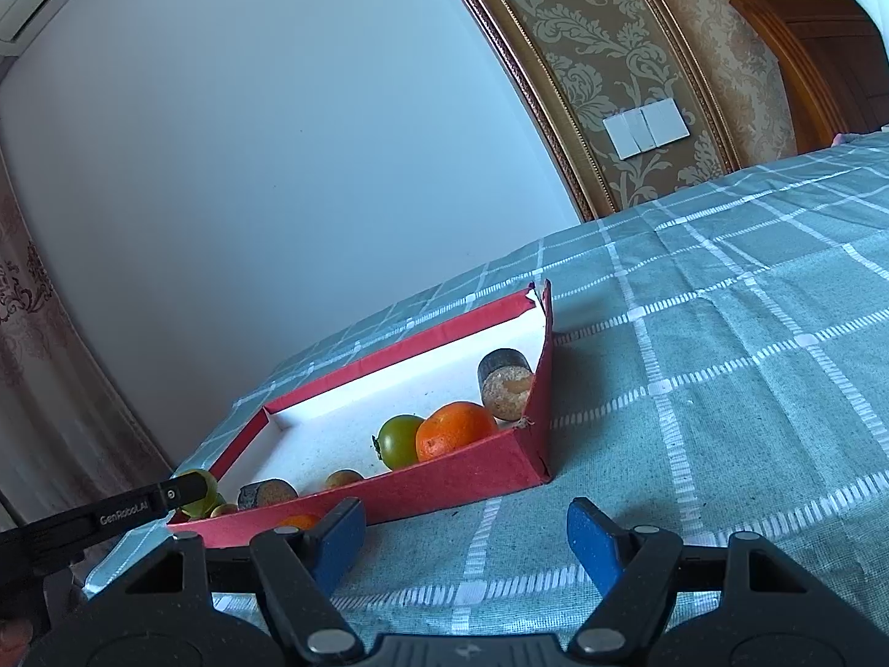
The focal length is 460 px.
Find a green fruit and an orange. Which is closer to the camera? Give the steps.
Green fruit: at (395, 446), depth ≈ 26.1 cm
Orange: at (459, 423), depth ≈ 23.0 cm
Depths: 23.0 < 26.1
Answer: orange
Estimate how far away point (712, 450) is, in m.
0.17
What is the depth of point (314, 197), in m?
0.86
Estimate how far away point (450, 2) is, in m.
0.66
